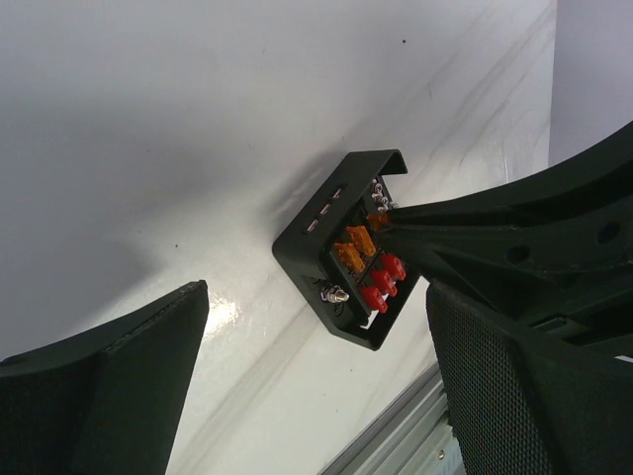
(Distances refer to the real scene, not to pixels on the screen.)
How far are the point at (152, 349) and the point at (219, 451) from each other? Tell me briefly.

Roughly 11.8 centimeters in a straight line.

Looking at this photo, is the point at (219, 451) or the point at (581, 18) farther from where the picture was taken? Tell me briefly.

The point at (581, 18) is further.

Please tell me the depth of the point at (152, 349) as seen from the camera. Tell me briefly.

Estimated at 10.2 centimeters.

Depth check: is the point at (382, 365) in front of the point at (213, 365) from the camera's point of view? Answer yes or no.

No.

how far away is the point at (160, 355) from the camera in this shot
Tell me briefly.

The camera is 10.7 centimeters from the point at (160, 355).

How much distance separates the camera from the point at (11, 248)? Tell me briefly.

12.2 centimeters, roughly.

